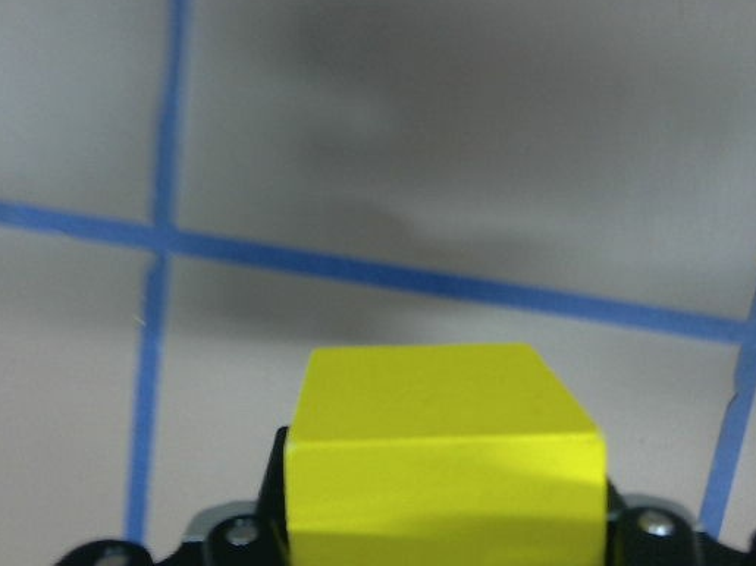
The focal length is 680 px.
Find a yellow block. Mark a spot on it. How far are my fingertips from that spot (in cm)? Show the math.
Where the fingertips would meet: pixel (423, 460), depth ≈ 16.0 cm
Yellow block: pixel (433, 455), depth ≈ 11.1 cm
Ahead = object depth − fingertip depth = 11.1 − 16.0 = -4.9 cm
Right of the fingertips ≈ -0.2 cm
Down from the fingertips ≈ -1.8 cm
Total distance = √(ahead² + right² + down²) = √((-4.9)² + (-0.2)² + (-1.8)²) = 5.2 cm
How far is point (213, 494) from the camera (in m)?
0.28
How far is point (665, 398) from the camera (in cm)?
26.3
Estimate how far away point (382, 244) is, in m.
0.27
